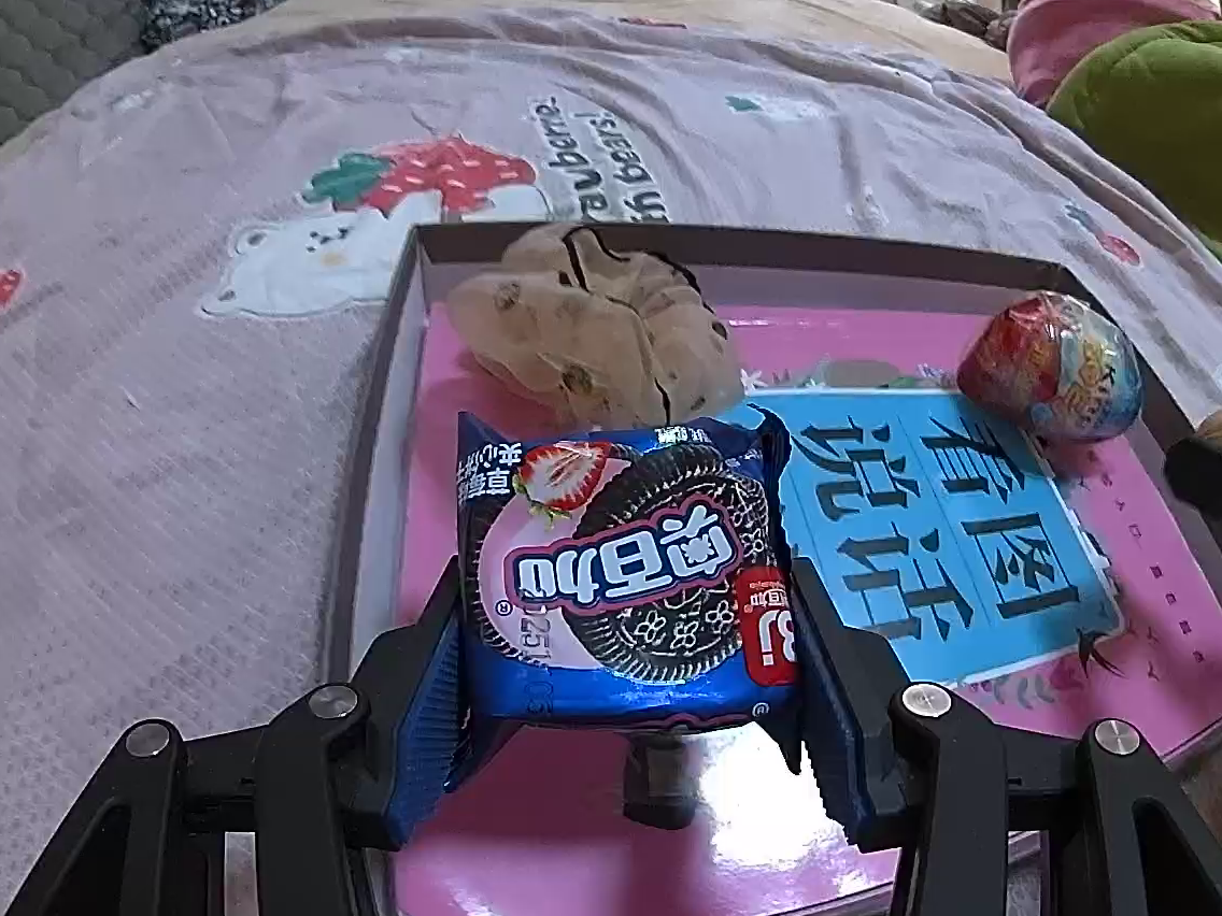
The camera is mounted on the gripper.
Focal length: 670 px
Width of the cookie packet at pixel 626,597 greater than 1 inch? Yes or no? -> Yes.
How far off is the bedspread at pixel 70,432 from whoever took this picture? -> 6.8 inches.
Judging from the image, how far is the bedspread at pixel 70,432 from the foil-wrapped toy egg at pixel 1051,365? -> 13.9 inches.
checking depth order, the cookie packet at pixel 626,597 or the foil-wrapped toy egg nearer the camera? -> The cookie packet.
